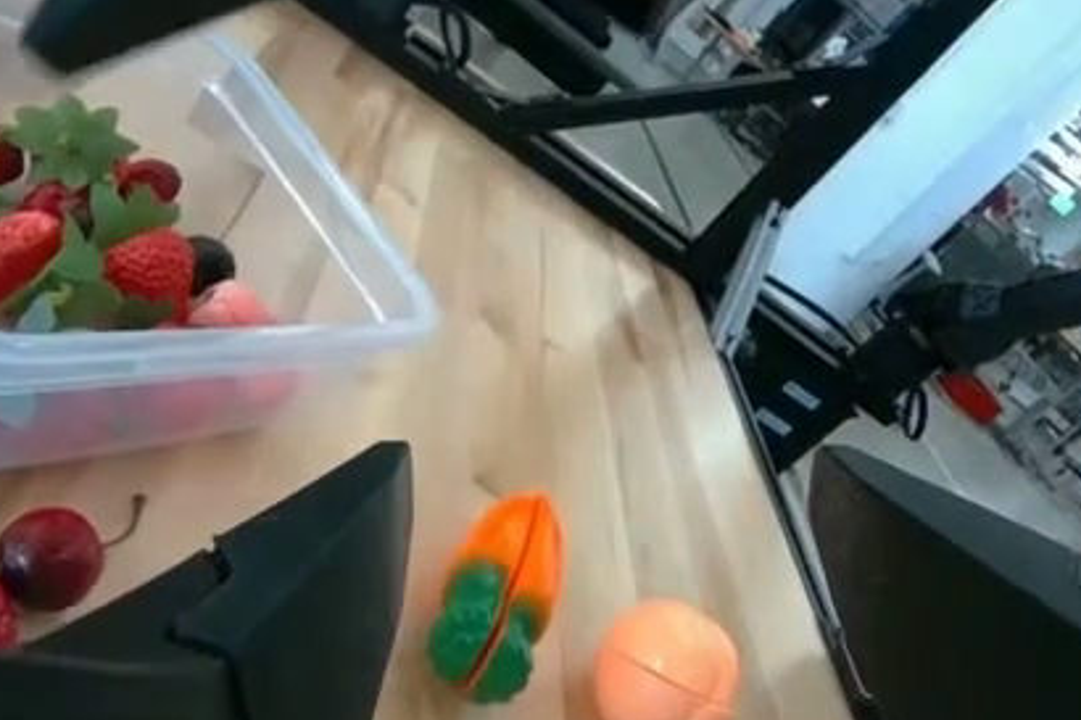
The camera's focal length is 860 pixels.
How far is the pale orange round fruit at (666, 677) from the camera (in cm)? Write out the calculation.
Real span ≈ 5.0 cm
Edges: (596, 663), (736, 691)
Span in pixels = √((736 - 596)² + (691 - 663)²) = 143 px
Depth = focal length × real span / span in pixels = 860 × 5.0 / 143 = 30.1 cm
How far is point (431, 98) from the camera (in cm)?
70.6
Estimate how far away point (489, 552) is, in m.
0.28
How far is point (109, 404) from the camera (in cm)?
23.7
